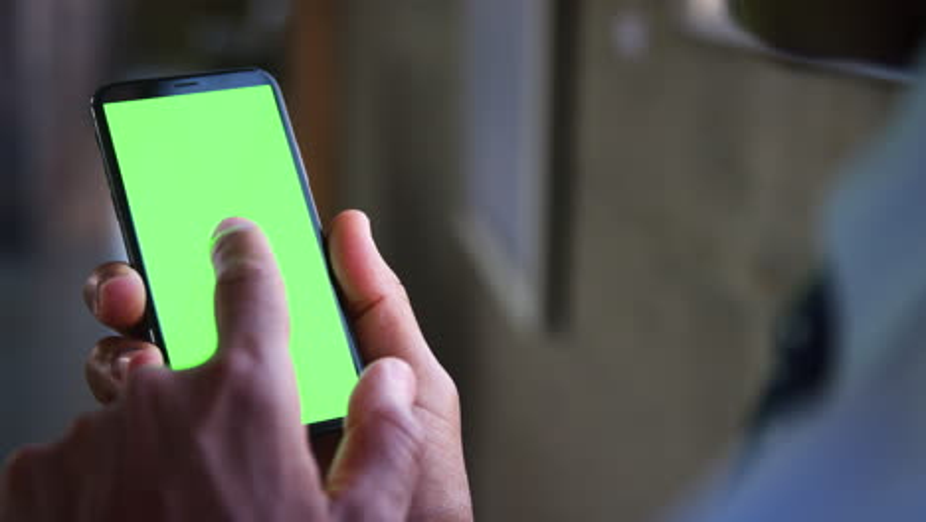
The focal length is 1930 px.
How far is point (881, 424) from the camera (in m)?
0.405
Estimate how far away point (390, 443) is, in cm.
59.8
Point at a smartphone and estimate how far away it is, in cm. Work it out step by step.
Position in the image: (210, 184)
Edges: (147, 82), (337, 426)
Size in the image = sqrt((337 - 147)**2 + (426 - 82)**2) = 393 px
True size ~ 14.5 cm
Depth = focal length * true size / size in the image = 1930 * 14.5 / 393 = 71.2 cm
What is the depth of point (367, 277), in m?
0.714
